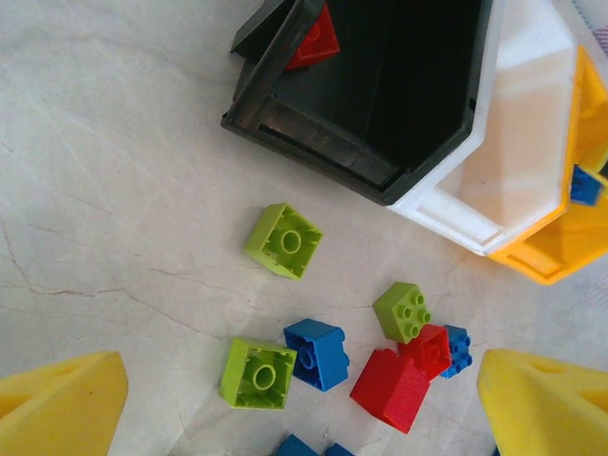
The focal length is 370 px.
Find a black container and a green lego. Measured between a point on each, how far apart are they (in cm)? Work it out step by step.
Black container: pixel (374, 114), depth: about 26.5 cm
Green lego: pixel (256, 377), depth: about 20.0 cm
Offset across the image: about 17.9 cm
Depth offset = 26.5 - 20.0 = 6.5 cm
Total distance = sqrt(offset across the image^2 + depth offset^2) = sqrt(17.9^2 + 6.5^2) = 19.0 cm
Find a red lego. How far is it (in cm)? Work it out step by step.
Pixel: (391, 387)
Opposite edges: (377, 417), (409, 357)
Size in the image = sqrt((409 - 377)^2 + (417 - 357)^2) = 68 px
Real size: about 4.3 cm
Distance = focal length * real size / size in the image = 370 * 4.3 / 68 = 23.4 cm
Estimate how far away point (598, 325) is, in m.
0.531
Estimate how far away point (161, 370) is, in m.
0.186
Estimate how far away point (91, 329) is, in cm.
16.9
